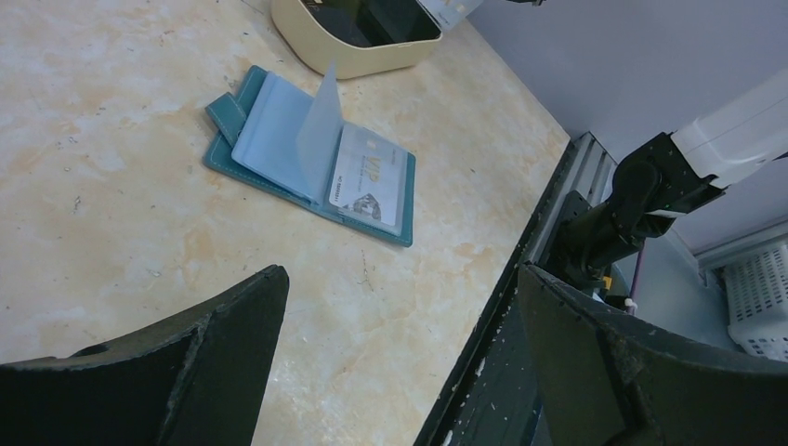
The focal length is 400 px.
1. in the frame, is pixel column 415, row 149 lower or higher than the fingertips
Higher.
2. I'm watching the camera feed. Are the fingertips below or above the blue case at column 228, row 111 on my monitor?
Below.
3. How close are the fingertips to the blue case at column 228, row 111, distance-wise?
Roughly 19.0 cm.
